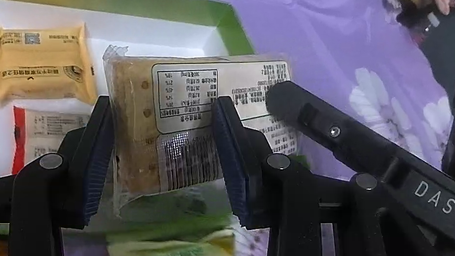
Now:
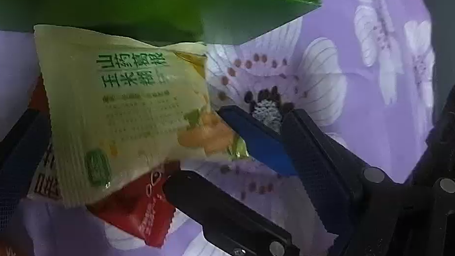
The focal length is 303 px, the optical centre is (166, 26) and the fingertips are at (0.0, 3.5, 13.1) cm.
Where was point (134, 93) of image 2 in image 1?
out of view
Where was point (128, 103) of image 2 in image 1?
out of view
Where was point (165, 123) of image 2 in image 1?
out of view
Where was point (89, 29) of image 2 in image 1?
[147, 241]
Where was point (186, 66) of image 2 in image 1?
[219, 251]
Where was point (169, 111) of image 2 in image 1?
out of view
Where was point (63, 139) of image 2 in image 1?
out of view
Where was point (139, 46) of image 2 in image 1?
[183, 245]
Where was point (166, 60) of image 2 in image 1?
[204, 251]
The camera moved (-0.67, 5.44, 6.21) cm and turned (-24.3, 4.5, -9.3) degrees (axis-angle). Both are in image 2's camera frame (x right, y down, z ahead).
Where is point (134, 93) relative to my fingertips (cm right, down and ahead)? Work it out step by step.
In image 1: out of view, so can't triangulate
Depth by eye ≈ 12.4 cm
Right of the camera = (x − centre x) × depth ÷ focal length = (134 − 166) × 12.4 ÷ 303 = -1.3 cm
Down from the camera = (y − centre y) × depth ÷ focal length = (93 − 26) × 12.4 ÷ 303 = 2.7 cm
From the fingertips = (right, down, depth) − fingertips = (-1.3, 2.7, 12.4) − (0.0, 3.5, 13.1) = (-1.3, -0.8, -0.7) cm
Would closing now pinch that exact spot? yes
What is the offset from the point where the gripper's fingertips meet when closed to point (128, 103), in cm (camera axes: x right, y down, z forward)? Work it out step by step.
In image 1: out of view, so can't triangulate
Depth by eye ≈ 11.9 cm
Right of the camera = (x − centre x) × depth ÷ focal length = (128 − 166) × 11.9 ÷ 303 = -1.5 cm
Down from the camera = (y − centre y) × depth ÷ focal length = (103 − 26) × 11.9 ÷ 303 = 3.0 cm
From the fingertips = (right, down, depth) − fingertips = (-1.5, 3.0, 11.9) − (0.0, 3.5, 13.1) = (-1.5, -0.5, -1.2) cm
Would closing now pinch that exact spot? yes
